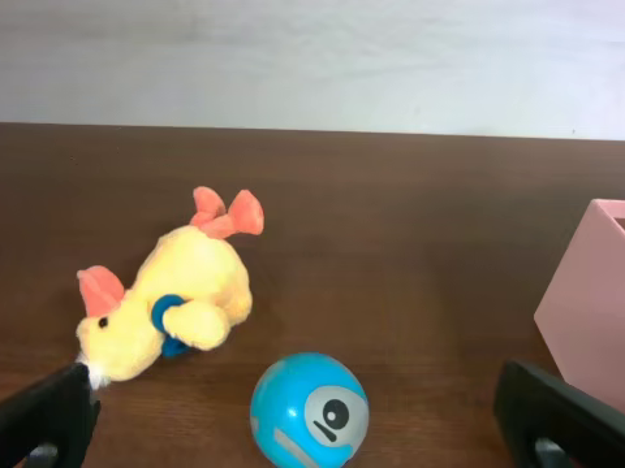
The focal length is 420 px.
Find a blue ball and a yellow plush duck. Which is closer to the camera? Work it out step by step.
Blue ball: pixel (307, 415), depth ≈ 18.6 cm
Yellow plush duck: pixel (186, 300), depth ≈ 25.9 cm
Comparison: 18.6 < 25.9
Answer: blue ball
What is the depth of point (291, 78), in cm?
56.3
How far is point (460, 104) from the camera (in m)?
0.572
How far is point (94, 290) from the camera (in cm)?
25.0
